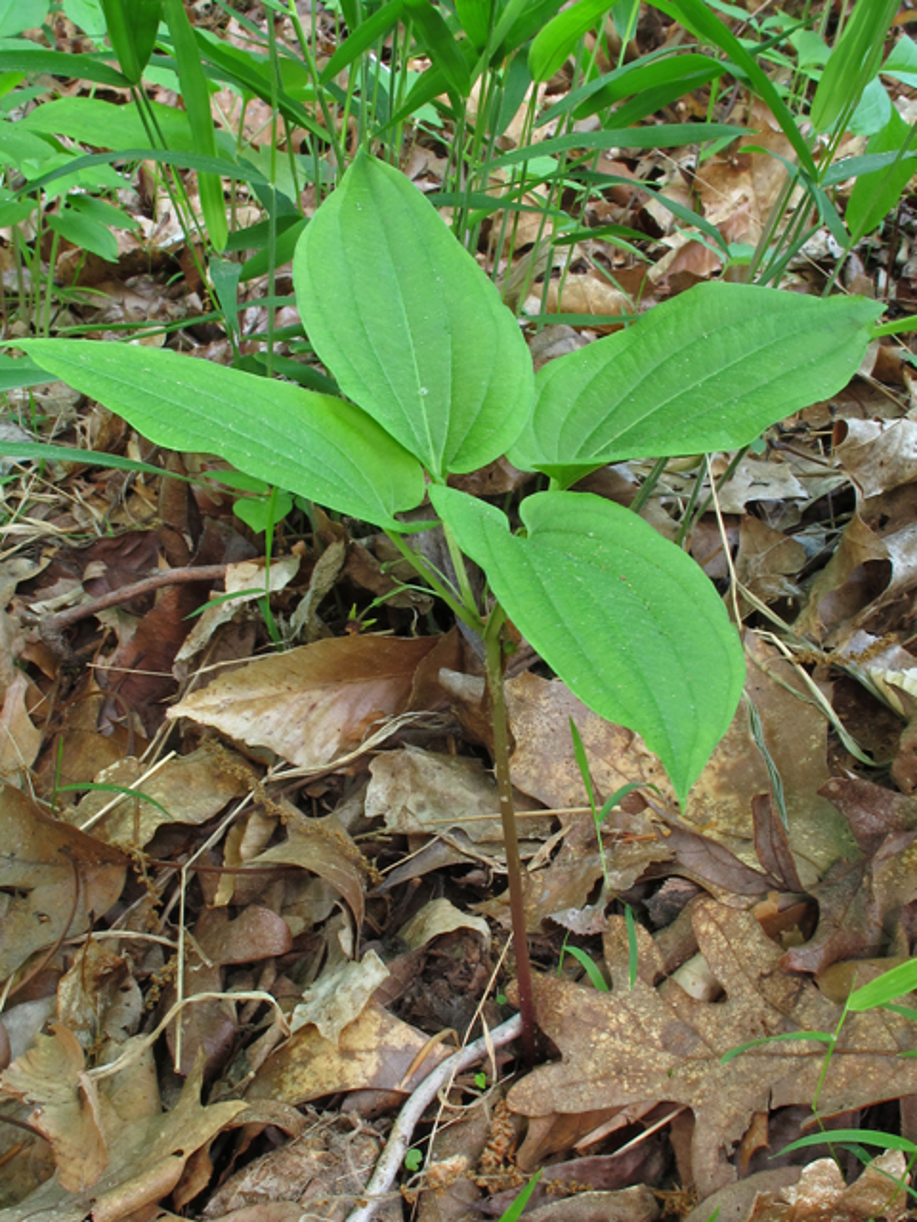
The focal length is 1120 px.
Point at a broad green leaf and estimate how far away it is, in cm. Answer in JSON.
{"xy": [243, 424], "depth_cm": 19.3}
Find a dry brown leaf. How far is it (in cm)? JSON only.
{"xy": [312, 695], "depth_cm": 30.8}
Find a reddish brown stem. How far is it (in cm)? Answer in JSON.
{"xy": [511, 833], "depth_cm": 21.7}
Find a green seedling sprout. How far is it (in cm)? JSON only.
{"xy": [491, 409], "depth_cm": 20.5}
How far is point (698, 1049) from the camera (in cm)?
23.6
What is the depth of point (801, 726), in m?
0.285
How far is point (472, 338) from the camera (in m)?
0.209
